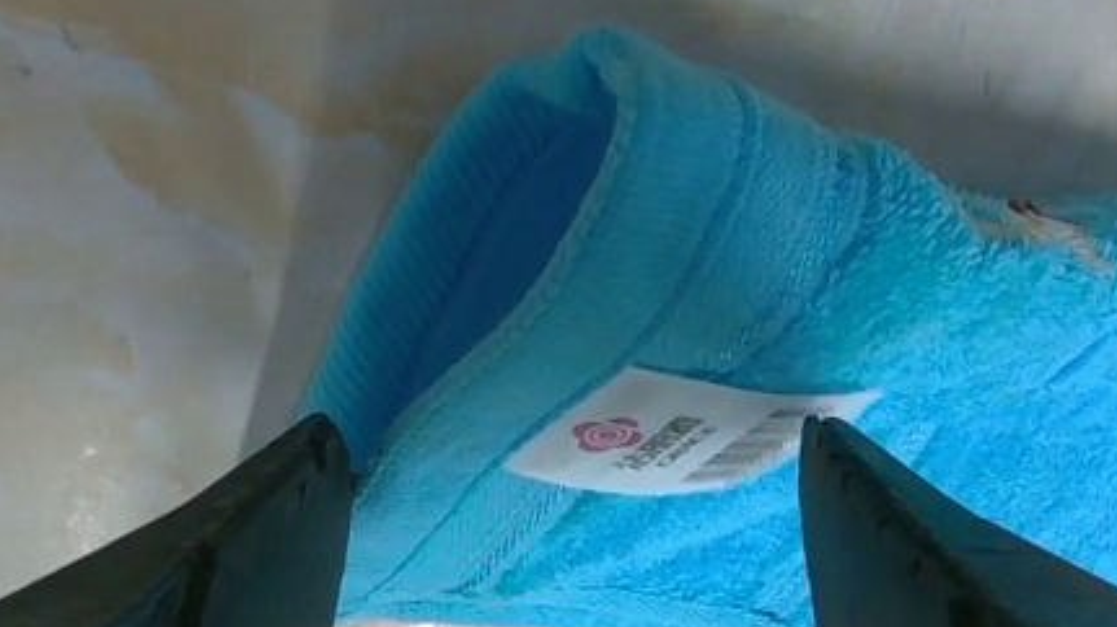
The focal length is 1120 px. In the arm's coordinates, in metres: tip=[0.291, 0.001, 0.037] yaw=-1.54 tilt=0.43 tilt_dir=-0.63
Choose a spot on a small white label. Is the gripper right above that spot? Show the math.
Small white label: at (664, 433)
Where the gripper would land: (573, 448)
Offset right in the picture ≈ 0.010 m
Offset up in the picture ≈ 0.006 m
Picture right, in the arm's axes = (cos(yaw), sin(yaw)) = (cos(-1.54), sin(-1.54)) = (0.031, -1.000)
Picture up, in the arm's axes = (-sin(yaw), cos(yaw)) = (1.000, 0.031)
Move = offset right × picture right + offset up × picture up = 0.010 × (0.031, -1.000) + 0.006 × (1.000, 0.031) = (0.006, -0.010) m
Target = tip + move = (0.291, 0.001) + (0.006, -0.010) = (0.297, -0.009) m
Distance to move = √(0.006² + (-0.010)²) = 0.012 m
Lined up (within 0.02 m)? 0.012 < 0.02, so yes
